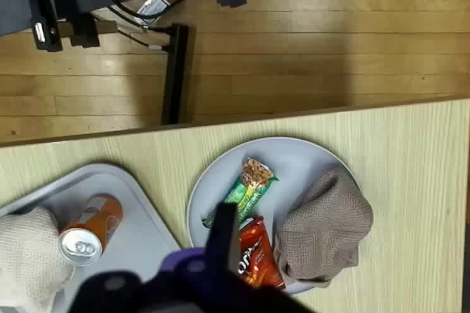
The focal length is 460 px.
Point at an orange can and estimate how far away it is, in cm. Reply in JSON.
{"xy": [86, 235], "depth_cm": 57.1}
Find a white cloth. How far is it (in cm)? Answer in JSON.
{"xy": [30, 274], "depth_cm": 62.1}
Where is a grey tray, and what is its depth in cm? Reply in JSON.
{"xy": [142, 242], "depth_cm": 69.4}
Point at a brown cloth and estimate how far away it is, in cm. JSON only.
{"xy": [324, 228], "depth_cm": 64.8}
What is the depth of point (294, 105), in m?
1.386
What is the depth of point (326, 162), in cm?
66.5
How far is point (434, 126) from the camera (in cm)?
66.2
